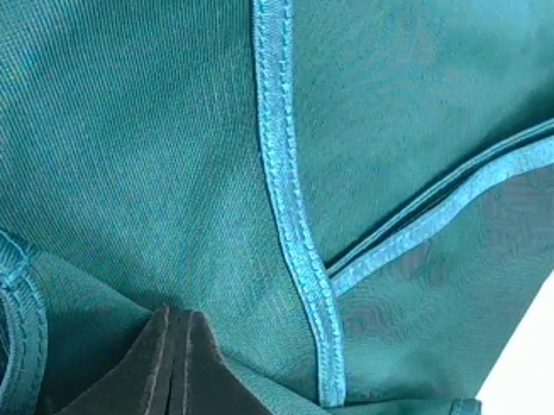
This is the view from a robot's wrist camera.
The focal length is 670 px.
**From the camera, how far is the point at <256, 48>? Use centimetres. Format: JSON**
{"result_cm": 13.8}

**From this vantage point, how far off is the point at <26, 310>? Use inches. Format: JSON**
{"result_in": 4.4}

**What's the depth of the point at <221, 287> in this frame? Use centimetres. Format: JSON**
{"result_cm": 15.9}

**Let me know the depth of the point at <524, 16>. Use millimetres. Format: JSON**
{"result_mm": 190}

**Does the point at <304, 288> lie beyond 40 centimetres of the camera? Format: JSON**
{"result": false}

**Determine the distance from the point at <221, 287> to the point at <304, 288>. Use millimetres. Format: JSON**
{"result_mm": 26}

